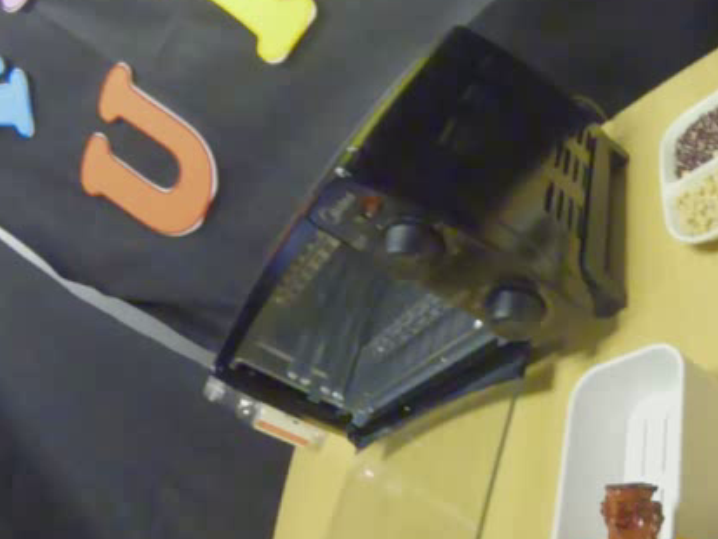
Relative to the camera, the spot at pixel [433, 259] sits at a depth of 12 inches.
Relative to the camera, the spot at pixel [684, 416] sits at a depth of 7 inches.
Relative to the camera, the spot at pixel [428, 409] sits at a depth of 17 inches.
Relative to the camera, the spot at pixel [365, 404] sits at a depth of 21 inches.
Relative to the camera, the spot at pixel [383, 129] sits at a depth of 13 inches.
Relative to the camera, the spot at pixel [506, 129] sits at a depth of 15 inches.
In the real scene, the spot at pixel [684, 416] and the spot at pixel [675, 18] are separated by 21 inches, point to point.
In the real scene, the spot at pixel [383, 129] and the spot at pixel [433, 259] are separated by 4 inches, point to point.
